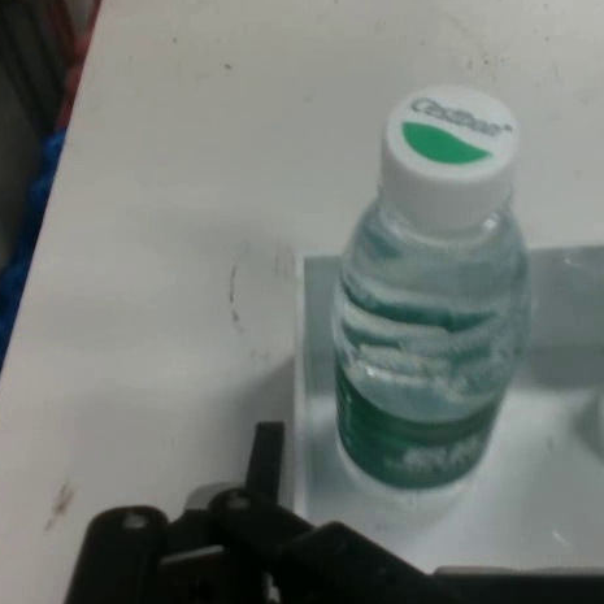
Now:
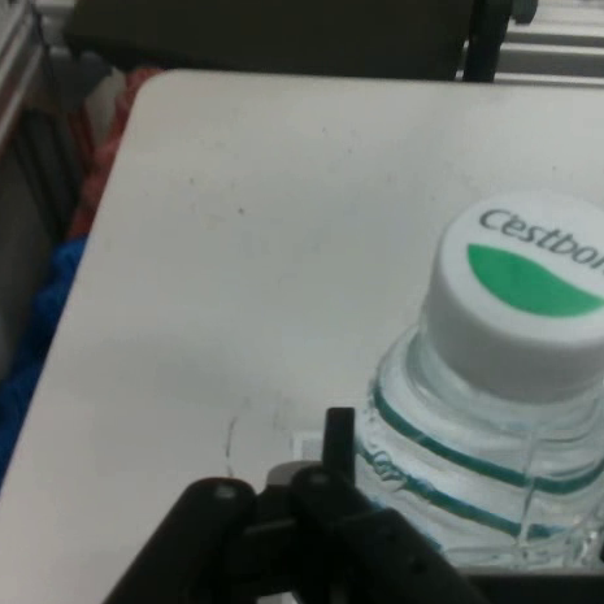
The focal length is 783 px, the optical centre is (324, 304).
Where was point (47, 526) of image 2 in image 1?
[58, 372]
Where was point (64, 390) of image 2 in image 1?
[63, 248]
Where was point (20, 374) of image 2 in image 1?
[20, 265]
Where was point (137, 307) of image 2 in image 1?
[128, 166]
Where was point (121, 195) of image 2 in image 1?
[103, 59]
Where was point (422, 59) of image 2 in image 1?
out of view
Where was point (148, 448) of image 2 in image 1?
[152, 297]
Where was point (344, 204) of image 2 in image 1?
[334, 55]
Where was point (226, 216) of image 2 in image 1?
[213, 73]
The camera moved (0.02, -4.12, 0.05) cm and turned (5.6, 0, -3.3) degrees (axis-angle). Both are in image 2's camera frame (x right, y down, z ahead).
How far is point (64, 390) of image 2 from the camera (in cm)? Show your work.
Match in image 1: (63, 248)
Lens distortion: small
Without the rotation = (63, 248) rotated by (-5.6, 0, 3.3) degrees = (65, 310)
Shift in y = 310 - 390 = -80 px
Pixels from centre = 310 - 304 = 6 px
Depth = (focal length · move down - pixels from centre · move ahead) / shift = (783 · (-4.12) - 6 · 0.05) / (-80) = (-3225.96 - 0.3) / (-80) = -3226.26 / (-80) = 40.3 cm
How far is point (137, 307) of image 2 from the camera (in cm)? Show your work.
Match in image 1: (128, 166)
Lens distortion: small
Without the rotation = (128, 166) rotated by (-5.6, 0, 3.3) degrees = (137, 233)
Shift in y = 233 - 307 = -74 px
Pixels from centre = 233 - 304 = -71 px
Depth = (focal length · move down - pixels from centre · move ahead) / shift = (783 · (-4.12) - (-71) · 0.05) / (-74) = (-3225.96 - (-3.55)) / (-74) = -3222.41 / (-74) = 43.5 cm
